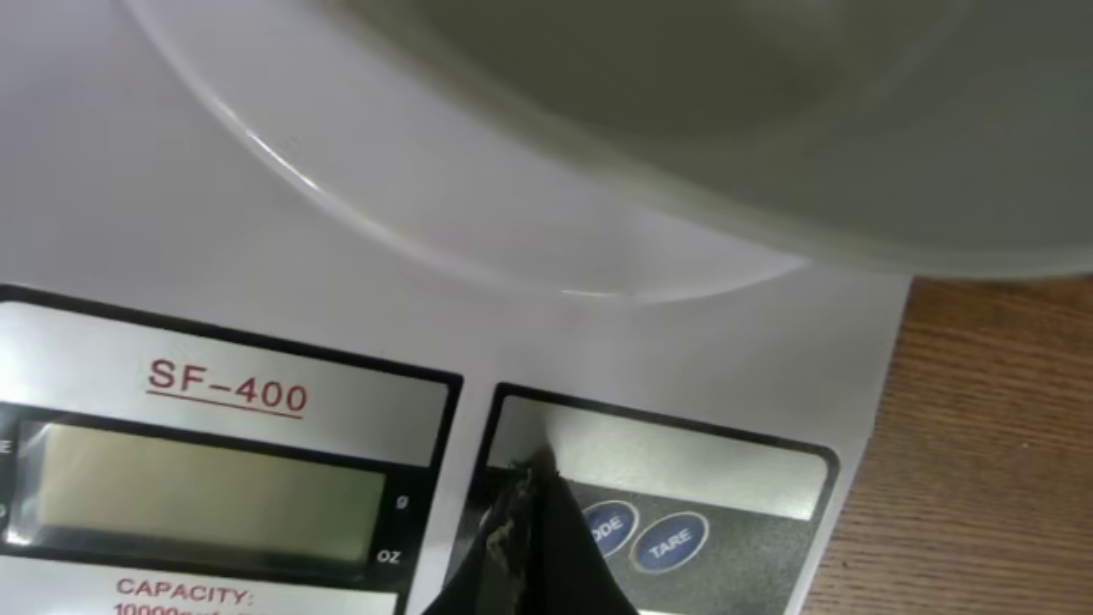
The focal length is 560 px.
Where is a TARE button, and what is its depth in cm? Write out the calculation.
Position in the image: (672, 545)
Endpoints: (636, 563), (705, 521)
Size in pixels = √((705 − 636)² + (563 − 521)²) = 81 px
True size ≈ 1.5 cm
Distance = focal length × true size / size in pixels = 560 × 1.5 / 81 = 10.4 cm
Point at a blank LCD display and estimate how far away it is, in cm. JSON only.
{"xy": [204, 487], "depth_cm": 8.7}
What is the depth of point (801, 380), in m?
0.102
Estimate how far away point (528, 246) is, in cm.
7.7
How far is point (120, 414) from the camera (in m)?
0.082
